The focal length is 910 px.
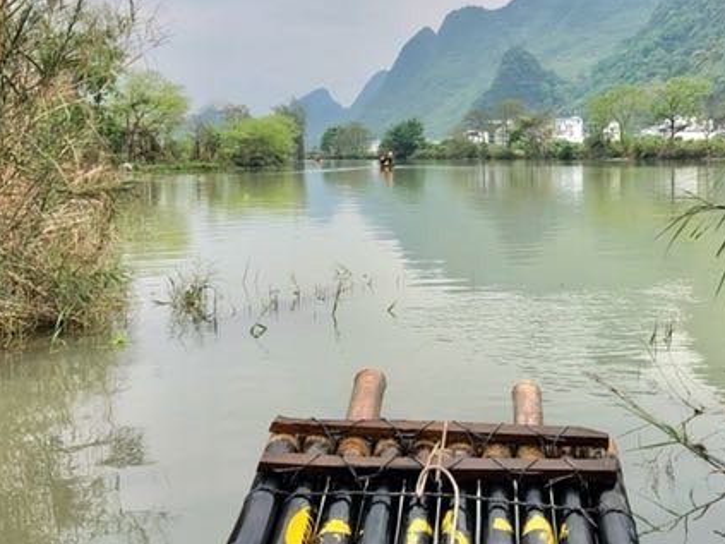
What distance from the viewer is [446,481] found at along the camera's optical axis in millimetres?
3098

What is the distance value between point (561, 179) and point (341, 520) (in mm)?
32590

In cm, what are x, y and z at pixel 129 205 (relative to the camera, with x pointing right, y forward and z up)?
(-213, 858, 63)

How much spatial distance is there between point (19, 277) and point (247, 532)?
4765 mm

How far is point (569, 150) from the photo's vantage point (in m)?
59.1

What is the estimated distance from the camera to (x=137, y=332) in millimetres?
7956

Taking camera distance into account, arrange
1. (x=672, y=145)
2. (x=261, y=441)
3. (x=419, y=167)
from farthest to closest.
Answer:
1. (x=419, y=167)
2. (x=672, y=145)
3. (x=261, y=441)

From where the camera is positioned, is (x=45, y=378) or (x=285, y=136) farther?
(x=285, y=136)

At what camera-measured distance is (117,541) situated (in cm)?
399

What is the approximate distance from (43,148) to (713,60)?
4.98 m

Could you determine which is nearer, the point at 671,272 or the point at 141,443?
the point at 141,443

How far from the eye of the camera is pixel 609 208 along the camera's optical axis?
1909 centimetres

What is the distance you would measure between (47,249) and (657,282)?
6063 millimetres

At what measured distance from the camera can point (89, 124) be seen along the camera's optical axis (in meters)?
7.22

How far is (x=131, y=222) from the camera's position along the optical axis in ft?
35.9

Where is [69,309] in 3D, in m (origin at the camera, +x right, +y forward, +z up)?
(-2.25, 7.32, -0.28)

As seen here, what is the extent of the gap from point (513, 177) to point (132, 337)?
103 ft

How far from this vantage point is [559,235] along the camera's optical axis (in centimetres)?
1423

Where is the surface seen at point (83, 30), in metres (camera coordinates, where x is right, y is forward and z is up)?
(-2.15, 7.11, 1.88)

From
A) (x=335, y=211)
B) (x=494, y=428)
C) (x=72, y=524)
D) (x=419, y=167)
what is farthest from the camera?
(x=419, y=167)

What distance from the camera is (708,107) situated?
380cm

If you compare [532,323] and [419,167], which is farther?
[419,167]

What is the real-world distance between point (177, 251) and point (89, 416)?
7.67 m
